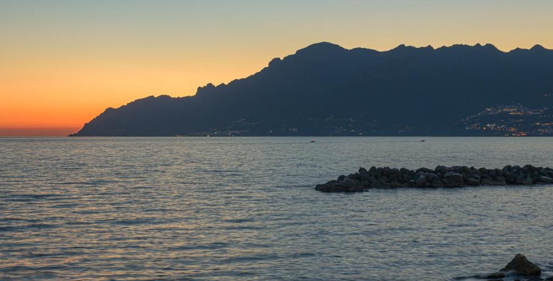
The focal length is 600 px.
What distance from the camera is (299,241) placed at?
28424mm

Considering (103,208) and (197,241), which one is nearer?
(197,241)

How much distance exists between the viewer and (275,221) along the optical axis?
35.2m

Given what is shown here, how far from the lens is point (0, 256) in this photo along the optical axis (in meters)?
23.8

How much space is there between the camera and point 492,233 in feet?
103

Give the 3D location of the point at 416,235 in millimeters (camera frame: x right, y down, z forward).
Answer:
(6889, 4683, 30395)

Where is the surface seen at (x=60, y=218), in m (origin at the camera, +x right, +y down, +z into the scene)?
(-13.00, 4.72, 35.33)

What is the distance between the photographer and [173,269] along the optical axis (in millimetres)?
21847

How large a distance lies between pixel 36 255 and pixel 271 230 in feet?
40.1

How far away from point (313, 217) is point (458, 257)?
12873 mm

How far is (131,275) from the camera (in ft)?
68.2

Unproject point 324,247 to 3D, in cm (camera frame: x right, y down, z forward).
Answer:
(212, 473, 2706)

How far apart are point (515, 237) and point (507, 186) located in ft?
106

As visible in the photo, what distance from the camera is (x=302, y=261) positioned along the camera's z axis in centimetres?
2380

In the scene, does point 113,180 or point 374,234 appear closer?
point 374,234

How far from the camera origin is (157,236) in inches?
1151

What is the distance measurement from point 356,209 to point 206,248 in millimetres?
17609

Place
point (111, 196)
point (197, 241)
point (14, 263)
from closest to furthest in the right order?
point (14, 263)
point (197, 241)
point (111, 196)

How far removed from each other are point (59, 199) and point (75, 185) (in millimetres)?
13837

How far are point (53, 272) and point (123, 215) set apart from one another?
15.9 metres

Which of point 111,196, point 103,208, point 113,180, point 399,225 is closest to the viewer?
point 399,225

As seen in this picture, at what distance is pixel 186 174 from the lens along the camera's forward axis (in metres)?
79.4

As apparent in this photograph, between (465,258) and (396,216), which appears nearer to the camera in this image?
(465,258)
